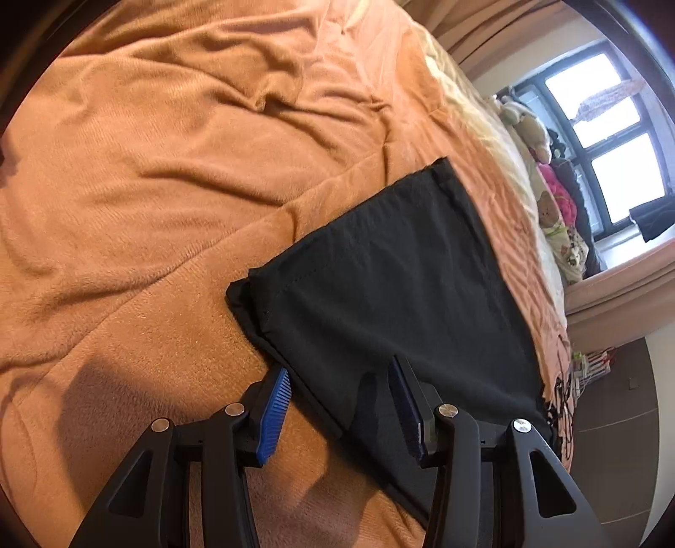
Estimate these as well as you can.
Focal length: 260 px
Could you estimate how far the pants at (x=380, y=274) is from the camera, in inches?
About 6.2 in
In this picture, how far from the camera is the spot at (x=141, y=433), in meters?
About 0.064 m
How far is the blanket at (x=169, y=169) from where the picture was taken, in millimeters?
About 100 mm
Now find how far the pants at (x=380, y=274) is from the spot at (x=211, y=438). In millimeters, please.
About 126 mm
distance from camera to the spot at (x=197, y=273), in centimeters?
About 9.9 cm
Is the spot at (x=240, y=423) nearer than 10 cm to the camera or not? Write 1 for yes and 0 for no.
1
